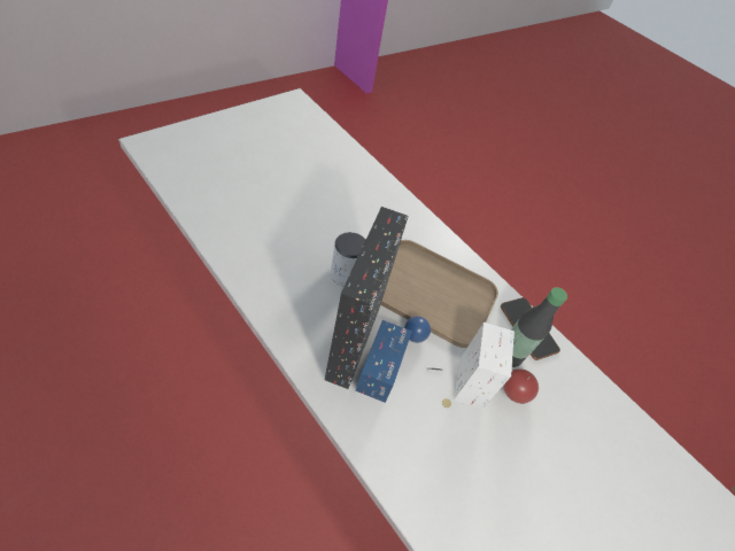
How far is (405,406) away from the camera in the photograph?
942 millimetres

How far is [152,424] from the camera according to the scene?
172.0 centimetres

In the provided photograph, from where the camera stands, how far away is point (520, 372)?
960 mm

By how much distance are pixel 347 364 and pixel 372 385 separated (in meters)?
0.072

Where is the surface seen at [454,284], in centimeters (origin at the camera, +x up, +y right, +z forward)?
(-2.0, 20.6, 114.6)

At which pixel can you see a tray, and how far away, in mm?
(439,293), 1122 mm

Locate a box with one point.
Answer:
(485, 365)

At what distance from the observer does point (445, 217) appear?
8.535 feet

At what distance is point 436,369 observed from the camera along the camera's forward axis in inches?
39.26

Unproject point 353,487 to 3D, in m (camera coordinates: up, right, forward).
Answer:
(-0.745, -0.050, 1.695)

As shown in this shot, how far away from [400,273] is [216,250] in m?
0.427

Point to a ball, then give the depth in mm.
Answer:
(418, 328), 993 mm

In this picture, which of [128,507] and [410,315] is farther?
[128,507]

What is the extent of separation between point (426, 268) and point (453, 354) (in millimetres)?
232

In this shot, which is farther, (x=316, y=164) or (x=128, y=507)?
(x=128, y=507)

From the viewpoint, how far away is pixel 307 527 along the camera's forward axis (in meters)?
1.597

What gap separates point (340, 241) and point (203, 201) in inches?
15.56

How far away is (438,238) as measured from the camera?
1234mm

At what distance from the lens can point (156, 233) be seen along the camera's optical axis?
223.7 centimetres

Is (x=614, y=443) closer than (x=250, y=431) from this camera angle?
Yes

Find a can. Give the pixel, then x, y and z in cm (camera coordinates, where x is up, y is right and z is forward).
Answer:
(345, 255), at (4.2, -4.7, 101.1)
